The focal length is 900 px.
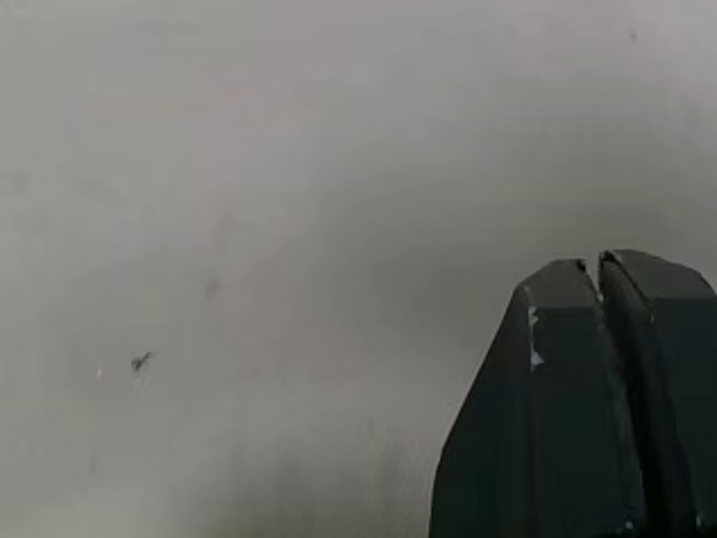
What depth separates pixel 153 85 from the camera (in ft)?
0.467

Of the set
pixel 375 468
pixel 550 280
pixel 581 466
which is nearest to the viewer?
pixel 581 466

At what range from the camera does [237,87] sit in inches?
5.56

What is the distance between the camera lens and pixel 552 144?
13.4cm

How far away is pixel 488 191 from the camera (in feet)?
0.432

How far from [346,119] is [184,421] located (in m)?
0.050

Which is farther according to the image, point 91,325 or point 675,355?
point 91,325

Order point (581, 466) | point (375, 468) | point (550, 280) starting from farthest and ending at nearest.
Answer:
1. point (375, 468)
2. point (550, 280)
3. point (581, 466)

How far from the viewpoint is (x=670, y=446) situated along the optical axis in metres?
0.064

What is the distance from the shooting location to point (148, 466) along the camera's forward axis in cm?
12.1

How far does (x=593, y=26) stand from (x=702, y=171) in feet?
0.102

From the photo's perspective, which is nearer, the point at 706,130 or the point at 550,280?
the point at 550,280

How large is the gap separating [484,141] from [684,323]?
2.61 inches

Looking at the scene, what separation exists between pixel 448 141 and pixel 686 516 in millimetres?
85

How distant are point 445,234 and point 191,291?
0.036m

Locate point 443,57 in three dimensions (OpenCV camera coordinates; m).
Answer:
(0.014, -0.034, 0.142)

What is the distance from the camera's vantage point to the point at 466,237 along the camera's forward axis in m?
0.129

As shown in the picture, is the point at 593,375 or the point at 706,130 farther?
the point at 706,130

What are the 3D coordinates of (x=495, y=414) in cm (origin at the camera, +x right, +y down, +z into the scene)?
(1.1, 1.2, 7.3)

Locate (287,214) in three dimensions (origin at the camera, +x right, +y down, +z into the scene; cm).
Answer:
(-1.0, -0.8, 13.3)

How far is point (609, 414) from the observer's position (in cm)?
6.8

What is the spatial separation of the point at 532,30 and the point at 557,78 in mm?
10

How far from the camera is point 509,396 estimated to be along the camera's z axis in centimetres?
7.4
